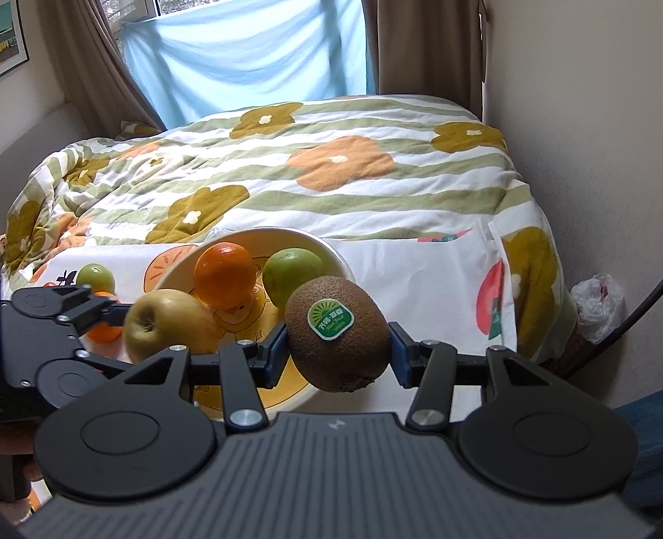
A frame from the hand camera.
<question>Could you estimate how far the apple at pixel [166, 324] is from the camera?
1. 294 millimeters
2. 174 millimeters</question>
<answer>2. 174 millimeters</answer>
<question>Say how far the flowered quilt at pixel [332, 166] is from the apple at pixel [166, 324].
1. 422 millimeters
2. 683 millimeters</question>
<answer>2. 683 millimeters</answer>
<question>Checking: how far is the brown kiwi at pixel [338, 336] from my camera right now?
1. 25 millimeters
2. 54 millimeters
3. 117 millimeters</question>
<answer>3. 117 millimeters</answer>
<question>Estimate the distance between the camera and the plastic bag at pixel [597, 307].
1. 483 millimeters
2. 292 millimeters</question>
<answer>1. 483 millimeters</answer>
